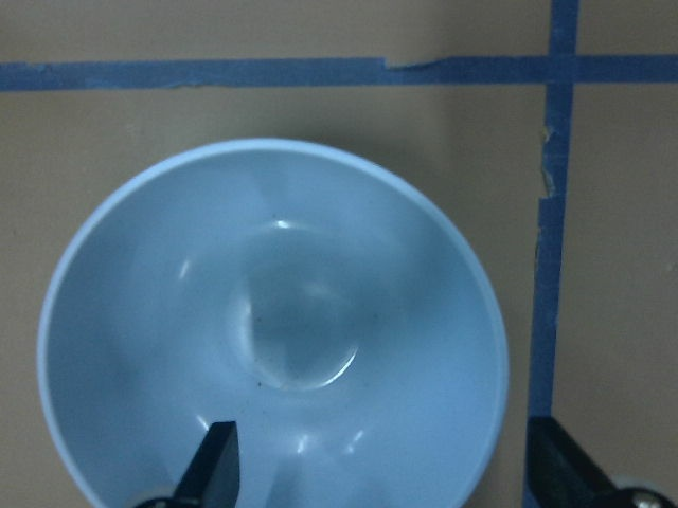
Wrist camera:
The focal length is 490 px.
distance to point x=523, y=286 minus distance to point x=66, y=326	1.2 in
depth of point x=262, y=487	7.4 in
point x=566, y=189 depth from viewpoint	7.0 in
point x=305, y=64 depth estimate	6.8 in
